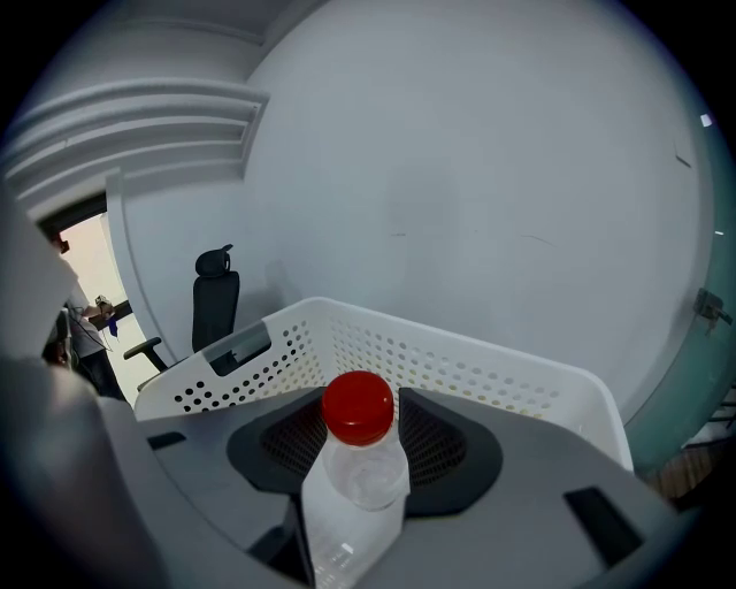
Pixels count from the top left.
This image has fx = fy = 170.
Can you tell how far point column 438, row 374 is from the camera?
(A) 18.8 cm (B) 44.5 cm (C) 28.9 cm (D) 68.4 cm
A
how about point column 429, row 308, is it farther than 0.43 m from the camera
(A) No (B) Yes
B
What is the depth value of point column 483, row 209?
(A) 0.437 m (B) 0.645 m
A
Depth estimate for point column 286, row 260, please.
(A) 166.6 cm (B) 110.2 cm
B
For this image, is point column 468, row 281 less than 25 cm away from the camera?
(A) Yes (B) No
B
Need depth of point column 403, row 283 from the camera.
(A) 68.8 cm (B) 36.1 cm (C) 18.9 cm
A
